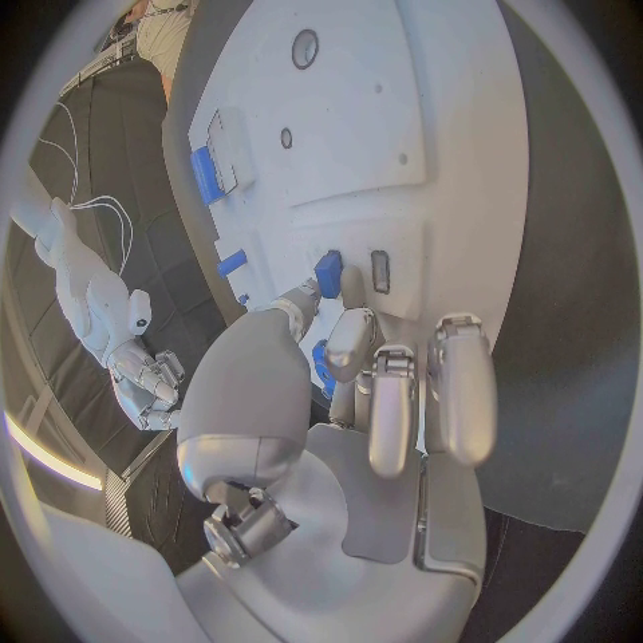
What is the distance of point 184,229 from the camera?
2.543ft

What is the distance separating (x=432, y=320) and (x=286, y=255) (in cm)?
14.1

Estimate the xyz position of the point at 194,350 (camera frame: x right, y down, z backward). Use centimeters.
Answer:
(-88.7, 14.3, -105.7)

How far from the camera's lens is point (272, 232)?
0.569 ft

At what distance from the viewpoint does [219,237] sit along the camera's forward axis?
30.6cm

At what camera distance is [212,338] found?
1150 mm

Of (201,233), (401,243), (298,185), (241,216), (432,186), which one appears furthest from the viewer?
(201,233)

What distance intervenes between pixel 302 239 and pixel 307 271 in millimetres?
24

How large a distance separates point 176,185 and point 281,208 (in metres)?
0.500

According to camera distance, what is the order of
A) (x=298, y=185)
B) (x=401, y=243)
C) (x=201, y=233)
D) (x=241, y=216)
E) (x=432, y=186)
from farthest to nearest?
(x=201, y=233)
(x=241, y=216)
(x=298, y=185)
(x=401, y=243)
(x=432, y=186)

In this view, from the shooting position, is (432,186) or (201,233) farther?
(201,233)

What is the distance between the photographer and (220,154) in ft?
0.468

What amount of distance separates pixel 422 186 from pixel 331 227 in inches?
2.47

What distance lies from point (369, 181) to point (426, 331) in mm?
86

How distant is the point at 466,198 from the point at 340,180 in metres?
0.069

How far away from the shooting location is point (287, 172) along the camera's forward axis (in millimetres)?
116

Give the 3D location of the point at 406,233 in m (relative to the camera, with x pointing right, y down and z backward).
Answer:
(0.044, -0.039, -0.086)

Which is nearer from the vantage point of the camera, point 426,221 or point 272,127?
point 426,221

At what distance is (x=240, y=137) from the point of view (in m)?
0.123

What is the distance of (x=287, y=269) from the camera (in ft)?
0.612

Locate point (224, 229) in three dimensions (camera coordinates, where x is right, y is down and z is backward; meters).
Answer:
(-0.159, -0.122, -0.250)

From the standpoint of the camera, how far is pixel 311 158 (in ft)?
0.323

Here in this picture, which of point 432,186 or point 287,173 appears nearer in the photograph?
point 432,186
